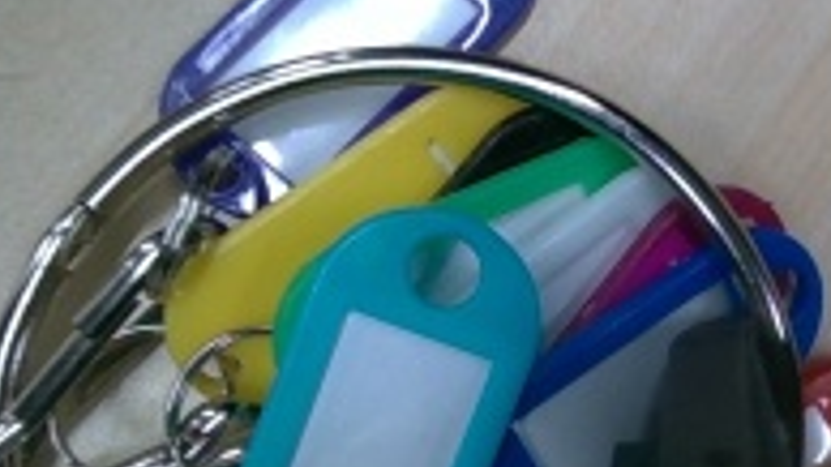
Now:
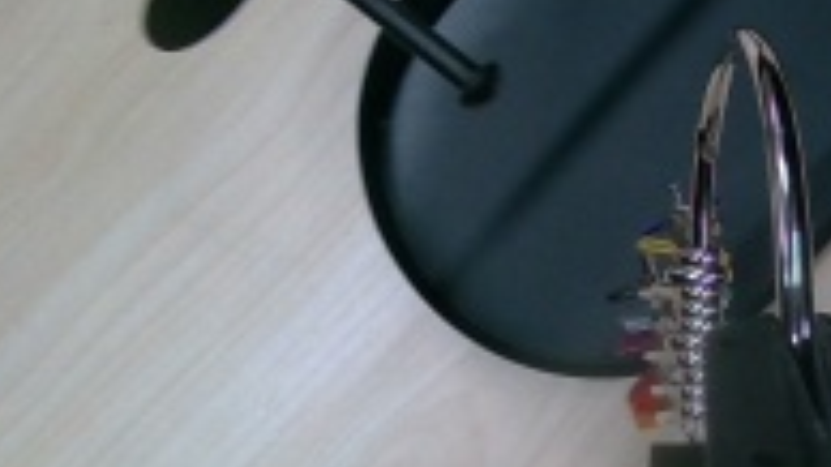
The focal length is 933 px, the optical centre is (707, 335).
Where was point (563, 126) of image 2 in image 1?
out of view
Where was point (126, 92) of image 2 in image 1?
out of view
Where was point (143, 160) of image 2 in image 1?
out of view
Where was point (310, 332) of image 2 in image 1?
out of view
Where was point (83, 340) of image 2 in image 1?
out of view
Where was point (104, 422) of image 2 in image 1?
out of view
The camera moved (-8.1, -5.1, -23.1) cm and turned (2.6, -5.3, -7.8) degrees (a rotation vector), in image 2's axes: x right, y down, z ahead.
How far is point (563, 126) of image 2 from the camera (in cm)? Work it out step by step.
Match in image 1: out of view, so can't triangulate
Depth by eye ≈ 32.0 cm
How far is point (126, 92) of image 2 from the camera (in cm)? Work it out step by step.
Match in image 1: out of view, so can't triangulate
Depth by eye ≈ 30.4 cm
